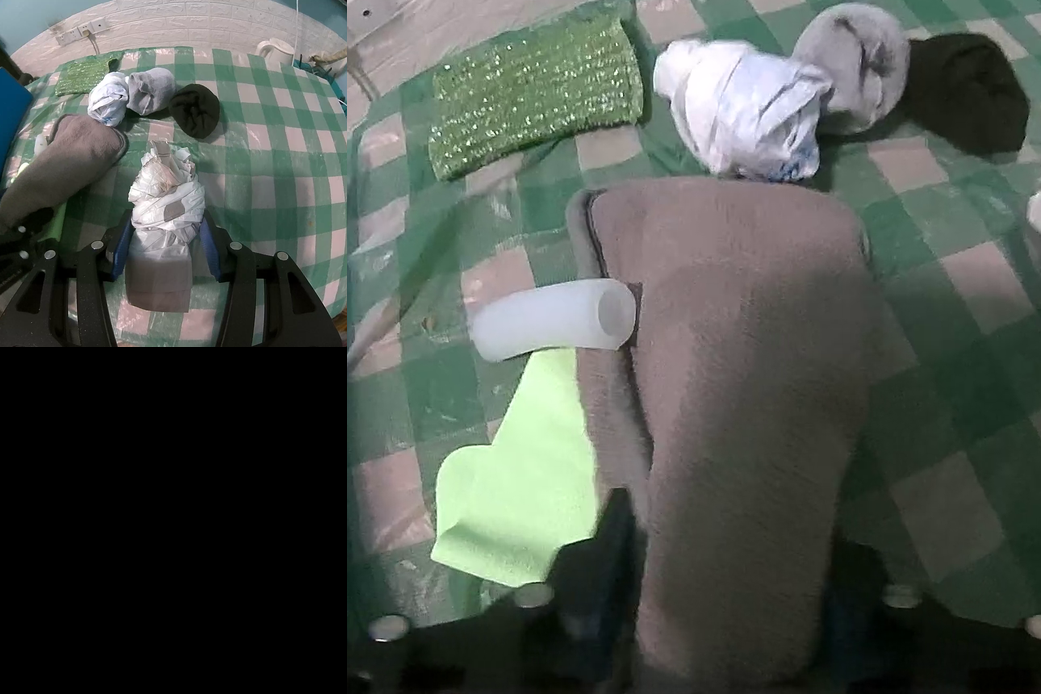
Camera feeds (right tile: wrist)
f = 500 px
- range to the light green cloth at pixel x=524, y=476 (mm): 155
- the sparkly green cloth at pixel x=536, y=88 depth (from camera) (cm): 19.7
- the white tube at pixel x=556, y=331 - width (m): 0.019
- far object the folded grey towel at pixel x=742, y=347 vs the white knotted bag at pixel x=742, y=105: white knotted bag
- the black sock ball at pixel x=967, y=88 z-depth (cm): 15.5
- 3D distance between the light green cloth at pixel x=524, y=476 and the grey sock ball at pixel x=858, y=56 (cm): 19.4
